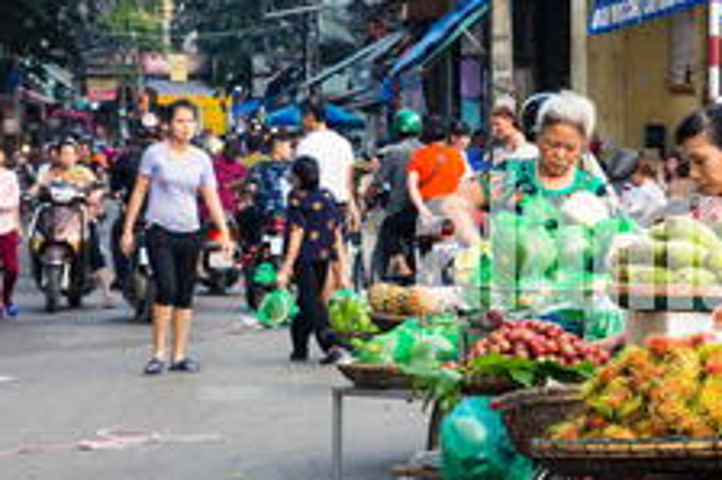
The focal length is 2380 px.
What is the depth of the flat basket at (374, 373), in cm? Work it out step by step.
Endpoints: (338, 371), (411, 381)
True size ≈ 26.8 cm
Size in pixels = sqrt((411 - 338)^2 + (381 - 371)^2) = 74 px
Depth = focal length * true size / size in pixels = 2380 * 26.8 / 74 = 861.9 cm
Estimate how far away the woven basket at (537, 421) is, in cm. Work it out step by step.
Endpoints: (495, 403), (578, 403)
True size ≈ 23.4 cm
Size in pixels = 578 - 495 = 83 px
Depth = focal length * true size / size in pixels = 2380 * 23.4 / 83 = 671.0 cm
